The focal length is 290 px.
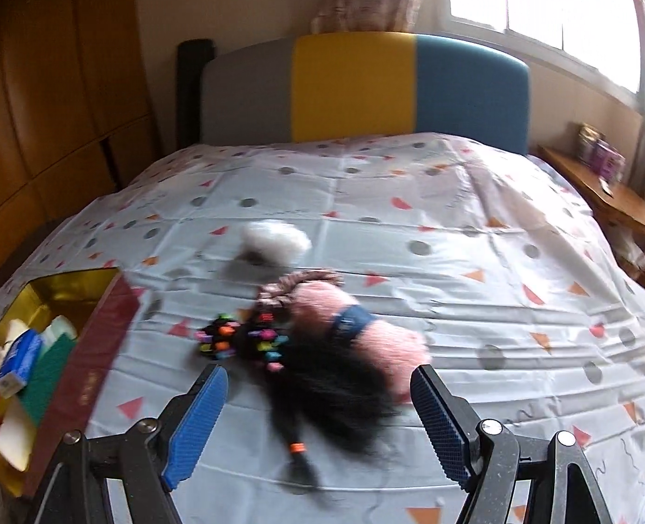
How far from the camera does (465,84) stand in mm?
643

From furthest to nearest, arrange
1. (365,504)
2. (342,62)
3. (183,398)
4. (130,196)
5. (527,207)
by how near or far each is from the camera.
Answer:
(342,62)
(130,196)
(527,207)
(365,504)
(183,398)

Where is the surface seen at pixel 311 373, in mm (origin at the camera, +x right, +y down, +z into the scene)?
(-8, 82, 201)

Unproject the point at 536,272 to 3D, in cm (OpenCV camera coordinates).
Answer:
(28.1, 0.7, 30.1)

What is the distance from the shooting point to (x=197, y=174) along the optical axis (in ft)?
1.926

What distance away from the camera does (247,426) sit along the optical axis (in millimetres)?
187

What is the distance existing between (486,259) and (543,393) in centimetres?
18.7

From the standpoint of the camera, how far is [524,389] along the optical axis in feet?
0.626

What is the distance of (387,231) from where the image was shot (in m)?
0.382

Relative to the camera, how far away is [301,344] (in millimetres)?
221

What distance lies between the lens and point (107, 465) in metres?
0.047

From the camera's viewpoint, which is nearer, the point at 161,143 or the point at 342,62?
the point at 342,62

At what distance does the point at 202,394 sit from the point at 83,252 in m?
0.534

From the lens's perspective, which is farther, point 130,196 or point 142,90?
point 142,90

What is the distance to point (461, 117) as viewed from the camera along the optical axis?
69.3 centimetres

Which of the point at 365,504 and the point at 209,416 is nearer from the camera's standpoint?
the point at 209,416

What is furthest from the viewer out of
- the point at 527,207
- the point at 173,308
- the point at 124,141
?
the point at 124,141

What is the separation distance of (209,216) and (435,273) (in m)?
0.351

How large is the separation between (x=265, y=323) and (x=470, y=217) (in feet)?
1.131

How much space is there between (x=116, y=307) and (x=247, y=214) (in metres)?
0.254

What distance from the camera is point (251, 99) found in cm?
83.3

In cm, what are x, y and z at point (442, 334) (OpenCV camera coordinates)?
(11.3, 6.6, 24.6)

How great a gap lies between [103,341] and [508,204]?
57.2 centimetres
